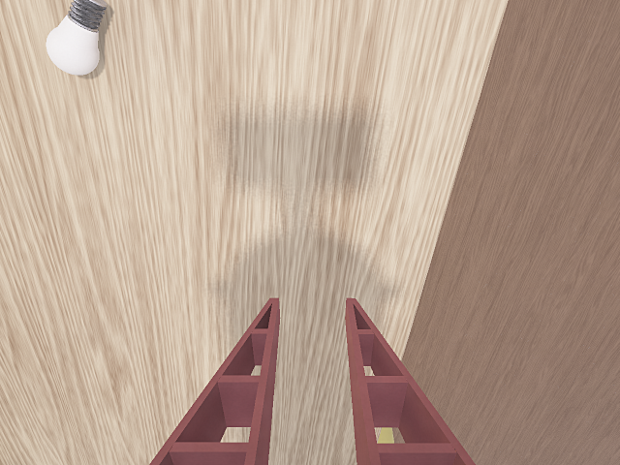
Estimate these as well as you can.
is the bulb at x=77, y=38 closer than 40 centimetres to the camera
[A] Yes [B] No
A
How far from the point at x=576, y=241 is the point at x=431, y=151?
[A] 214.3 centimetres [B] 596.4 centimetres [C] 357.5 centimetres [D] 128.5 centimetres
D
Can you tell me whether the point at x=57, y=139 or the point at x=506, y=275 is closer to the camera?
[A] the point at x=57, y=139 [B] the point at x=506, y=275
A
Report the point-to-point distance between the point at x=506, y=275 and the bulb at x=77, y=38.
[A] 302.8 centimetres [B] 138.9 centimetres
B
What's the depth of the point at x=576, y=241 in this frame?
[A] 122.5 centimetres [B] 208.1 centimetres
A
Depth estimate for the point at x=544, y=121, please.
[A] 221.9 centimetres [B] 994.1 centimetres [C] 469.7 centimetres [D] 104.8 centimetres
D
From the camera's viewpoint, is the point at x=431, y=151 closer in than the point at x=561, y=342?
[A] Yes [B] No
A
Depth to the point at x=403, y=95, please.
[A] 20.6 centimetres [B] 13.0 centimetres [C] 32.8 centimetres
A
